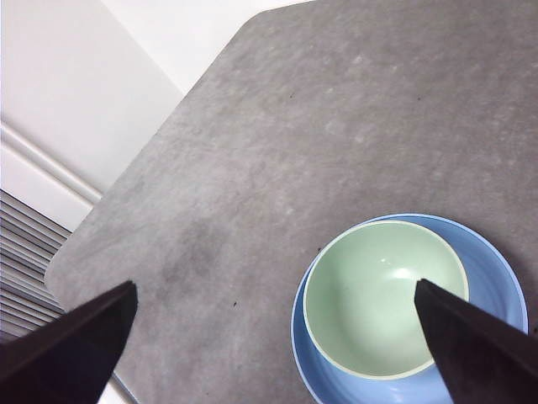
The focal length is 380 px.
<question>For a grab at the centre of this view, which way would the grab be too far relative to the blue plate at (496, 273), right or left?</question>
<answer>Left.</answer>
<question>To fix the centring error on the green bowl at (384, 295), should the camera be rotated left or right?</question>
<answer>Right.</answer>
